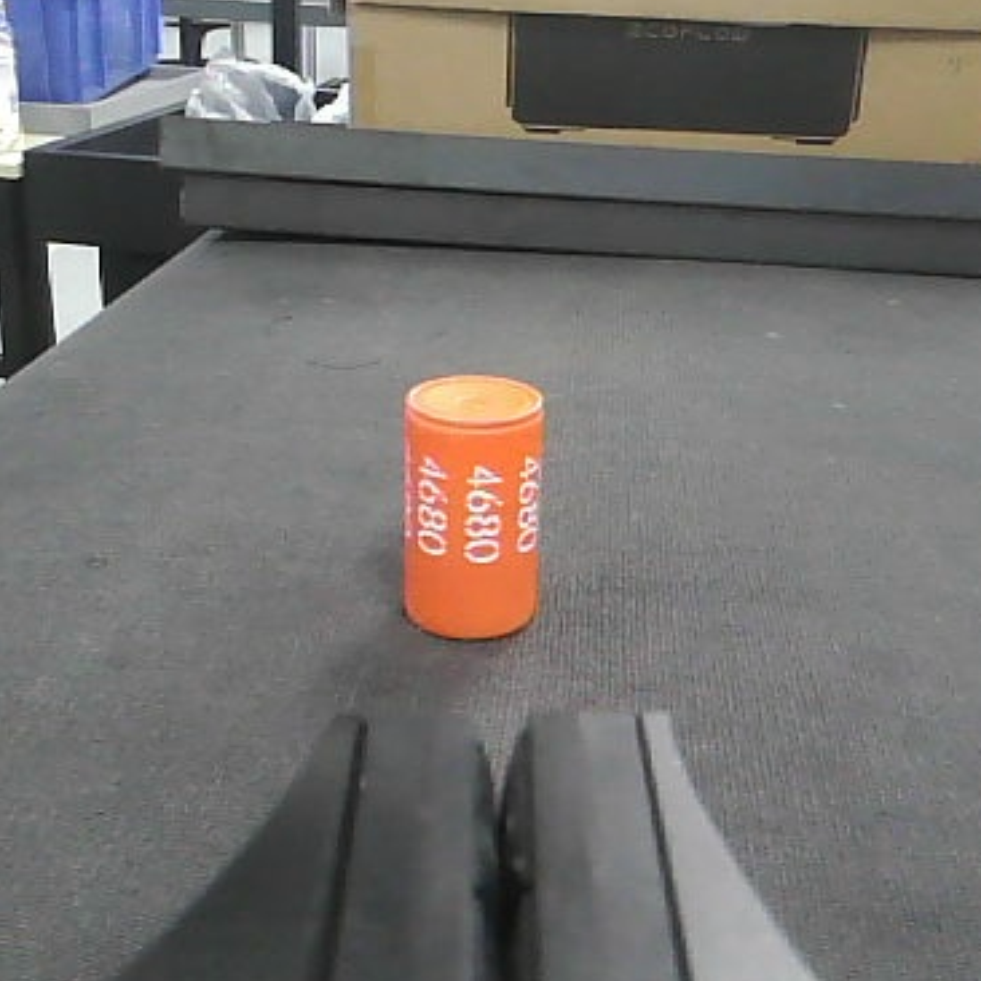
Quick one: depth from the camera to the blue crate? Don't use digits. One hundred fifty-three centimetres.
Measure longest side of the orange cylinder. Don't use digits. Nine centimetres.
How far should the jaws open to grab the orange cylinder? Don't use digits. Four centimetres.
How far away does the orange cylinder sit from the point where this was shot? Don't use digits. Forty-two centimetres.
